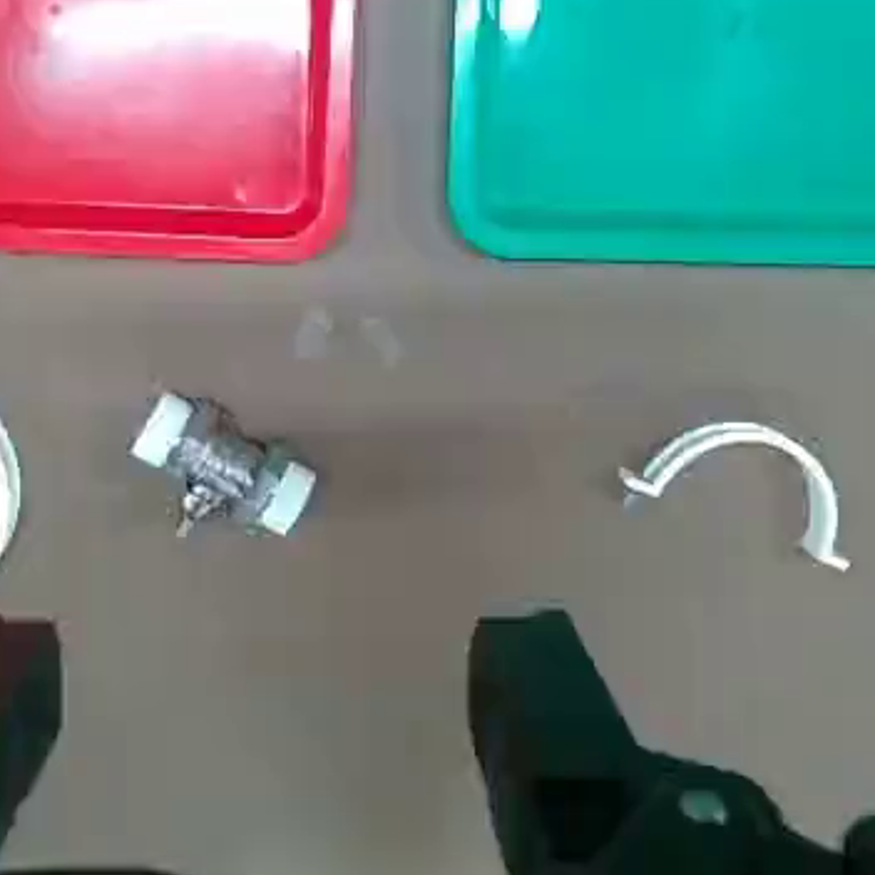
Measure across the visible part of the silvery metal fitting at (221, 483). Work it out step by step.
Real span ≈ 10.2 cm
Opposite edges: (139, 429), (291, 529)
Span in pixels = √((291 − 139)² + (529 − 429)²) = 182 px
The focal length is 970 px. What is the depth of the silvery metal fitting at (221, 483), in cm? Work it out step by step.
Depth = focal length × real span ÷ span in pixels = 970 × 10.2 ÷ 182 = 54.4 cm
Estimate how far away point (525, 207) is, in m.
0.549
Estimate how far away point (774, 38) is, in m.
0.535
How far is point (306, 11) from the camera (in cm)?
53.1
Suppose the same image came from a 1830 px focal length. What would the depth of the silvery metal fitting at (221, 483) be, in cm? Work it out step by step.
Depth = focal length × real span ÷ span in pixels = 1830 × 10.2 ÷ 182 = 102.6 cm
